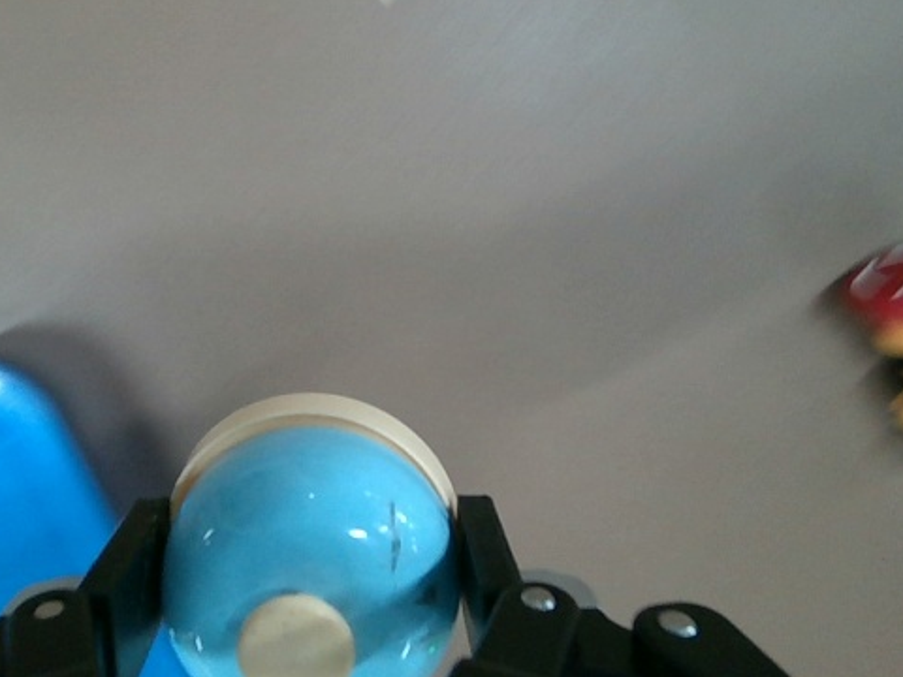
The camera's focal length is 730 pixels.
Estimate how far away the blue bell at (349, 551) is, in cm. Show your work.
Physical size ≈ 5.5 cm
Opposite edges: (166, 551), (458, 551)
Size in the image = 458 - 166 = 292 px
Depth = focal length · physical size / size in the image = 730 · 5.5 / 292 = 13.8 cm
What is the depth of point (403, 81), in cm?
26.3
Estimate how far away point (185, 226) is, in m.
0.272
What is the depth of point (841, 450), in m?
0.277
